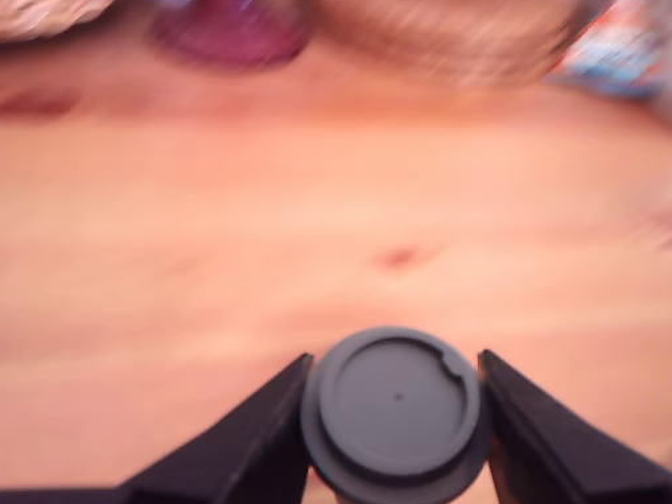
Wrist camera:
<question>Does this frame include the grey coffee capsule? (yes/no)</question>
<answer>yes</answer>
